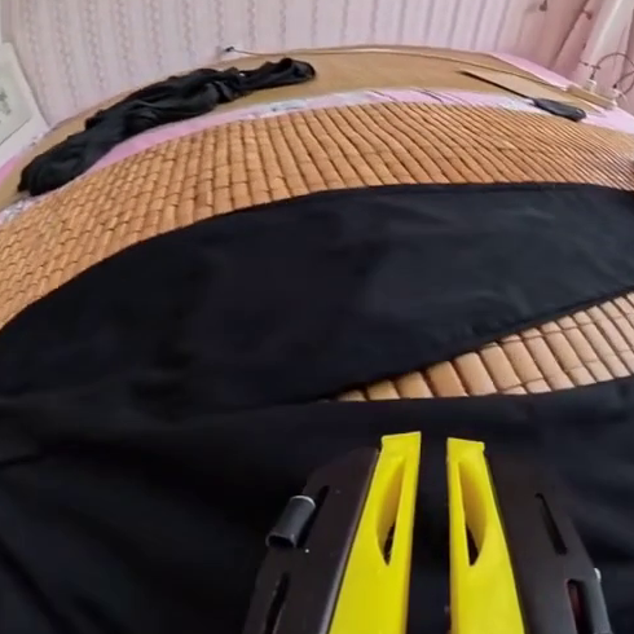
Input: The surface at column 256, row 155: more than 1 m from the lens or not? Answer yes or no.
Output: no
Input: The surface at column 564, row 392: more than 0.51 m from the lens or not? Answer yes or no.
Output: no
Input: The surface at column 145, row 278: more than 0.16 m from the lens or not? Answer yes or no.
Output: yes
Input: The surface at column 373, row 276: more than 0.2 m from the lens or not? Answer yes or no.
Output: yes
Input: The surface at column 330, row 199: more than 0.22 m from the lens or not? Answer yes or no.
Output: yes
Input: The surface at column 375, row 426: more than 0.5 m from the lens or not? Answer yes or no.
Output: no
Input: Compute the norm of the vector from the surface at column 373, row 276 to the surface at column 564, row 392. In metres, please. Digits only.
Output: 0.202
